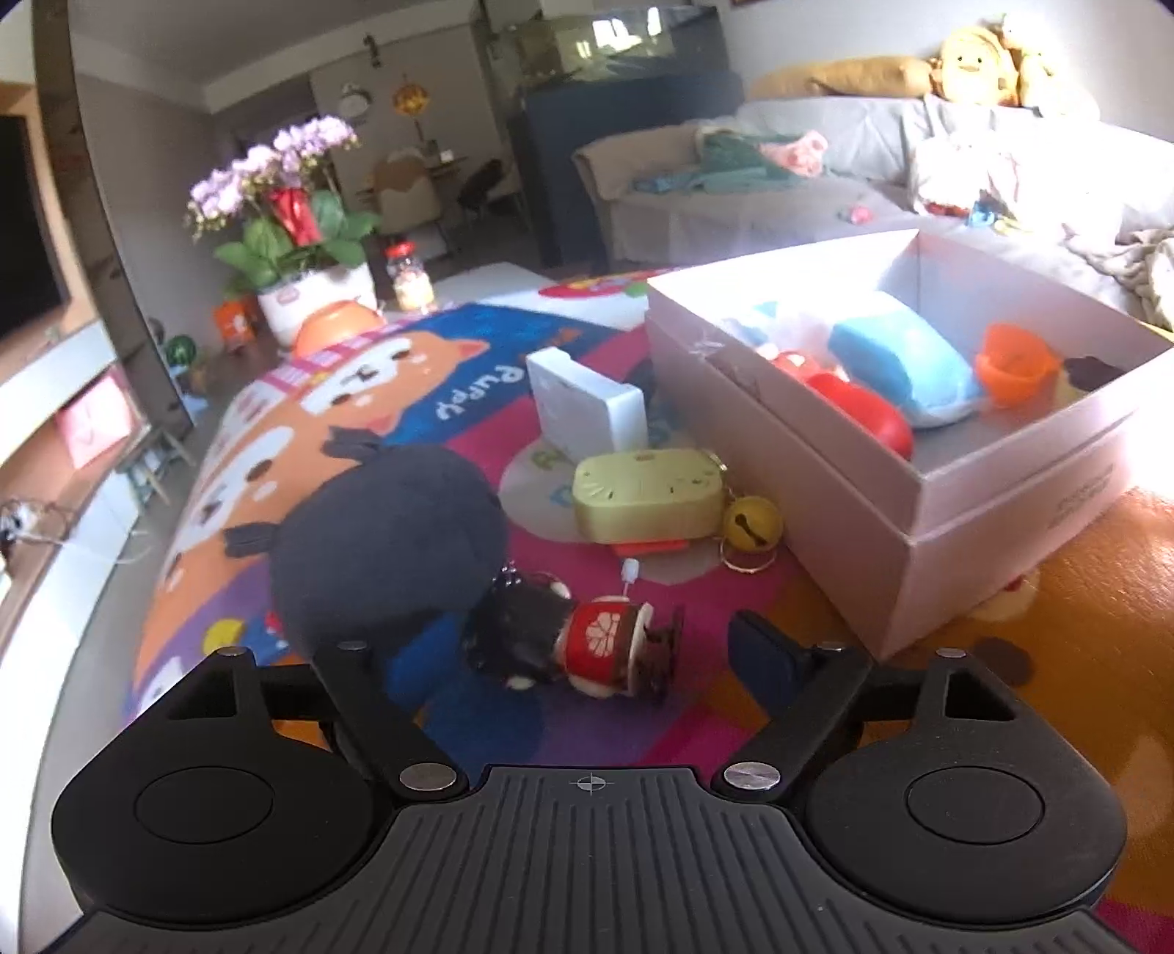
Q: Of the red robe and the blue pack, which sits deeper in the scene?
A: The blue pack
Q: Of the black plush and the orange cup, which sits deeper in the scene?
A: The orange cup
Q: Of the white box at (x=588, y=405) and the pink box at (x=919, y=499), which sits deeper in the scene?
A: The white box
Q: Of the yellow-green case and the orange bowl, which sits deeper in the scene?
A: The orange bowl
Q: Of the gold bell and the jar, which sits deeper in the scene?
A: The jar
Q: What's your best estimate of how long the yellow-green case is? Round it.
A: About 5cm
